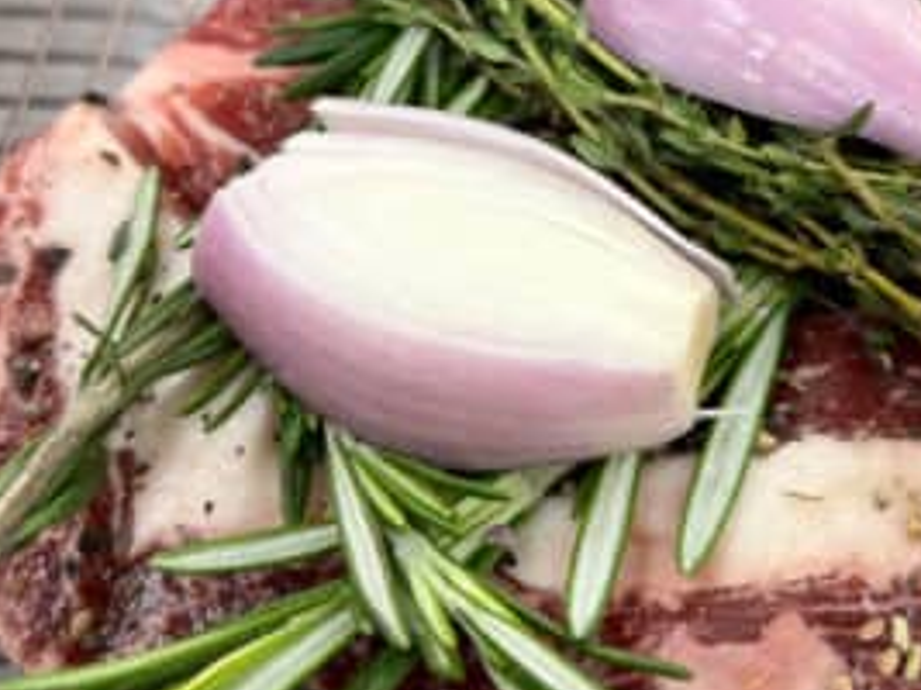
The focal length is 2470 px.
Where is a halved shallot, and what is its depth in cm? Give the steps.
Location: (457, 291)
Endpoints: (201, 222), (705, 360)
Size in the image = sqrt((705 - 201)^2 + (360 - 222)^2) = 523 px
Physical size ≈ 5.4 cm
Depth = focal length * physical size / size in the image = 2470 * 5.4 / 523 = 25.5 cm
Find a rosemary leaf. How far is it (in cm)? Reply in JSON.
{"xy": [156, 660], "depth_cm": 24.5}
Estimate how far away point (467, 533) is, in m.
0.253
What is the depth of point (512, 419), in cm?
25.5
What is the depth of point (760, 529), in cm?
26.7
